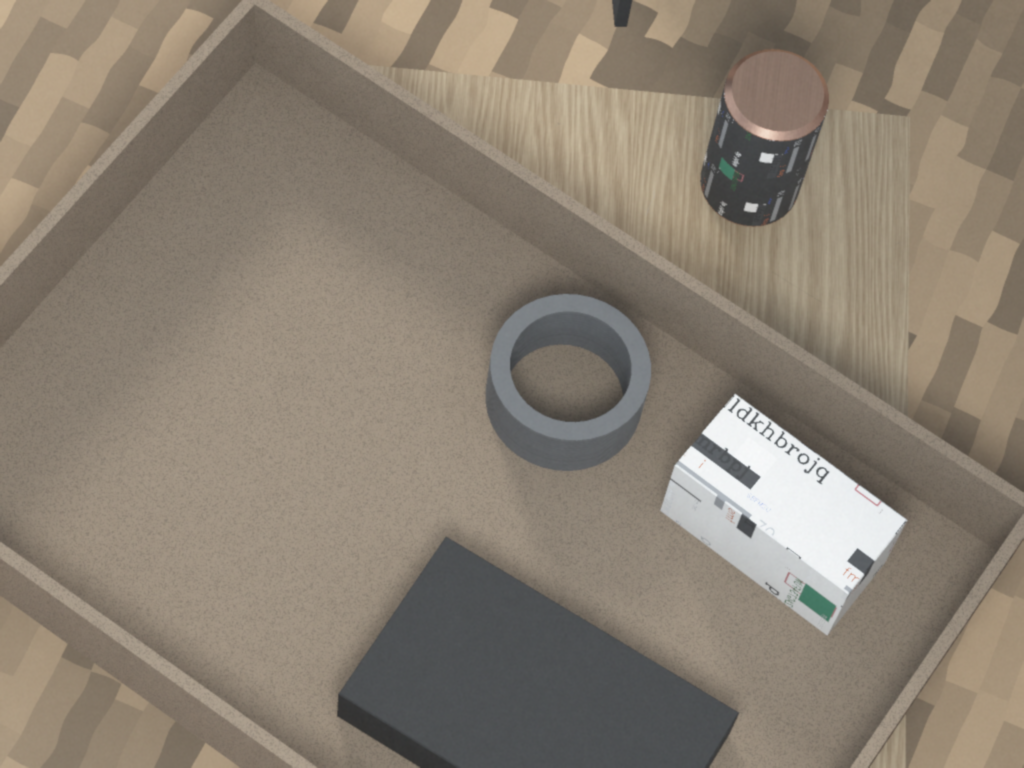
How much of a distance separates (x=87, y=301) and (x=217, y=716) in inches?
12.52

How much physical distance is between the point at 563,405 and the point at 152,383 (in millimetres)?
260

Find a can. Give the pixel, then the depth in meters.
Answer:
(763,137), 1.770 meters

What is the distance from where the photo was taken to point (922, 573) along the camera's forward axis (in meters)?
1.780

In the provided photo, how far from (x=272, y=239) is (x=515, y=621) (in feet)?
1.040

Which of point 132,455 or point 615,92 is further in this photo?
point 615,92

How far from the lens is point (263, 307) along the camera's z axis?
5.982ft

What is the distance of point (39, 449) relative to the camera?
5.809 ft

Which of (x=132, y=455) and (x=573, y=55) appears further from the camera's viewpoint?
(x=573, y=55)

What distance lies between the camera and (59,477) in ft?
5.786

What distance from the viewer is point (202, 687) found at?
64.50 inches

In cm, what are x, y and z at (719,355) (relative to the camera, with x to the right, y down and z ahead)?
(13.2, -1.8, 181.5)

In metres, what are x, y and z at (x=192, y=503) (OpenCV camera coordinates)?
(-0.197, 0.074, 1.763)

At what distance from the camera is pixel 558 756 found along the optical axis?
1.667m

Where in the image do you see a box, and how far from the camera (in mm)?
[519, 683], 1684 mm

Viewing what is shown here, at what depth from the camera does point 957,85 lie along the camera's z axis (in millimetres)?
1936

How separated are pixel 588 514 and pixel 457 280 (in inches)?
7.12

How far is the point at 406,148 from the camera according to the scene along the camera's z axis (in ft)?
6.103
